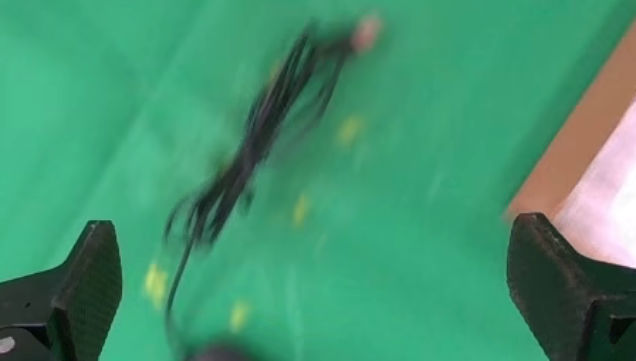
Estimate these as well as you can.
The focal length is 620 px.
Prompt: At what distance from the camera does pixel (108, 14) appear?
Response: 13.0in.

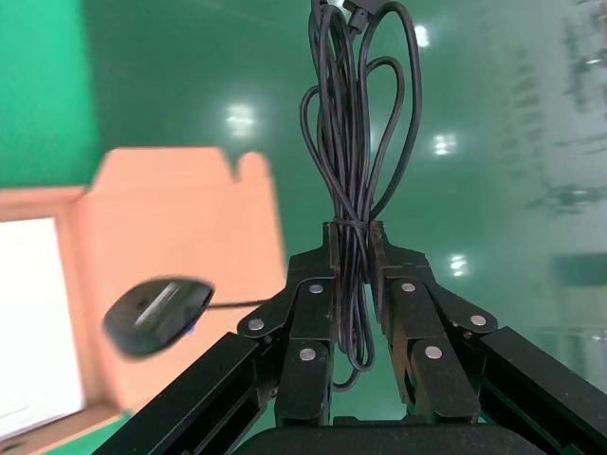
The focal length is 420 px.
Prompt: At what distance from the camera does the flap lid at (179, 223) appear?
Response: 20.8in.

